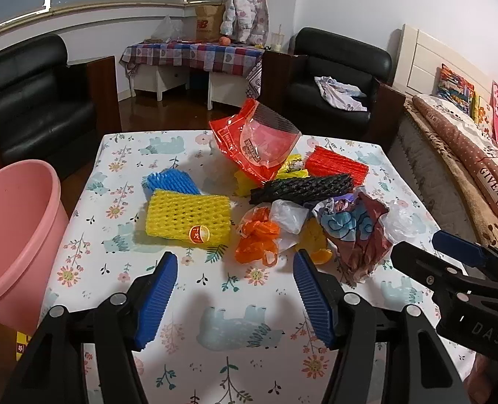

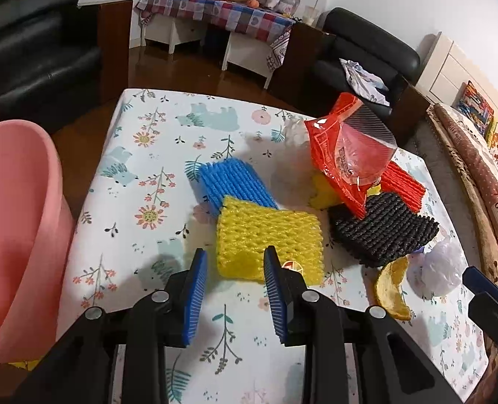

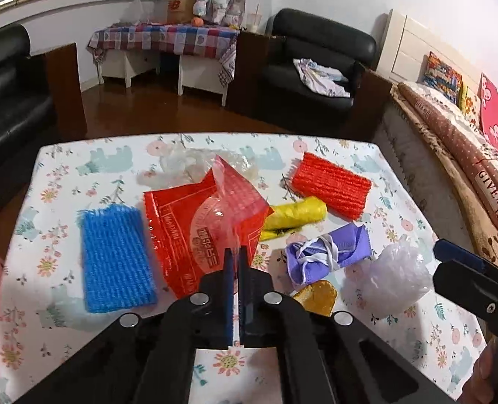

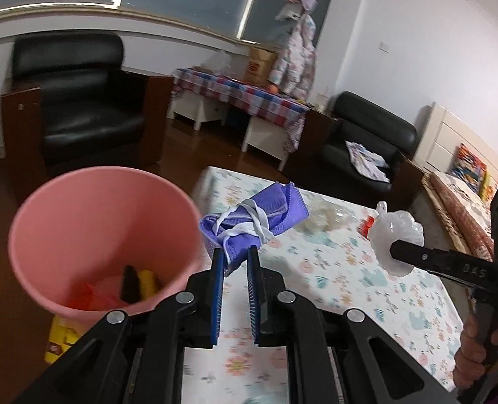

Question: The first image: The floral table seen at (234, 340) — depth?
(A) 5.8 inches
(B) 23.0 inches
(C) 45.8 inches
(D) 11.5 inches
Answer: (A)

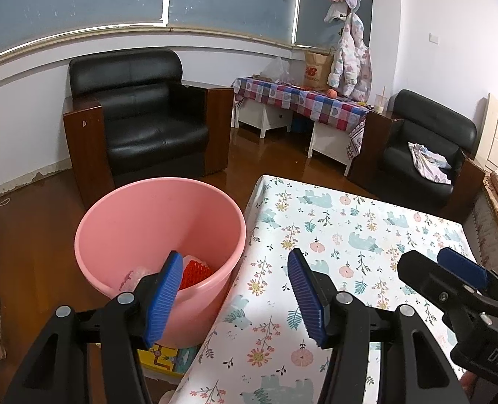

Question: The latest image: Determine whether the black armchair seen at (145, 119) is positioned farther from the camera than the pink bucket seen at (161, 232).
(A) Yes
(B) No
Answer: (A)

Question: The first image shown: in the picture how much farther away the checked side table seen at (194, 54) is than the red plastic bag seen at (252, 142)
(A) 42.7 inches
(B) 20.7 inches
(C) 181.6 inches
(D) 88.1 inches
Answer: (A)

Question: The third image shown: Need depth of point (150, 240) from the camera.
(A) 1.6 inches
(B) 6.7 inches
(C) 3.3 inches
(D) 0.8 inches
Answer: (B)

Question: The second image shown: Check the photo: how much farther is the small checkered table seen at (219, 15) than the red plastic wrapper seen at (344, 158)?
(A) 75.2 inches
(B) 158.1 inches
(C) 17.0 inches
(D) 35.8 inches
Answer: (D)

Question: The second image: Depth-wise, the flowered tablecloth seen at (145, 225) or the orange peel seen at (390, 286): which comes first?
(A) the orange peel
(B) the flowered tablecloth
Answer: (B)

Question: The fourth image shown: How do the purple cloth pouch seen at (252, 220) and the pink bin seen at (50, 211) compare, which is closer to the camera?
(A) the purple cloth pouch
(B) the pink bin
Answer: (A)

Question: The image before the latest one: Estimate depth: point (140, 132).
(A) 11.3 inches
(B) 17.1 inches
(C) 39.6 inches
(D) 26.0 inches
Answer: (C)

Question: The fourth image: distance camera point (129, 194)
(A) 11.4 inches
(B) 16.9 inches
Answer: (A)

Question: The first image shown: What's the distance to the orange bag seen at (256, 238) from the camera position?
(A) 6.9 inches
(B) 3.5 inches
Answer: (A)

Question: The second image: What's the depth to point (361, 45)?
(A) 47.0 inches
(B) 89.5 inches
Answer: (A)

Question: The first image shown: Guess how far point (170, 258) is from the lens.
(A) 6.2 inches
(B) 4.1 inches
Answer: (B)

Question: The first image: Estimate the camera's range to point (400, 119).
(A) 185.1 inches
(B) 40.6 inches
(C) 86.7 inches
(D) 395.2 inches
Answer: (B)

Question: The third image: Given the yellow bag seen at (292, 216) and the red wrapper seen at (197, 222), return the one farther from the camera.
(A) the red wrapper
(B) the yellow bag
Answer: (B)

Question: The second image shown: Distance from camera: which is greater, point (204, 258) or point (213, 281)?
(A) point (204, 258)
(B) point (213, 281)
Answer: (B)

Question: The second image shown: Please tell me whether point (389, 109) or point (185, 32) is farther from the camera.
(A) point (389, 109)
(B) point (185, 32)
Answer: (B)

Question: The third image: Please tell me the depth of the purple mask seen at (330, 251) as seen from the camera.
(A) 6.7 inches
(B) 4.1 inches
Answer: (A)

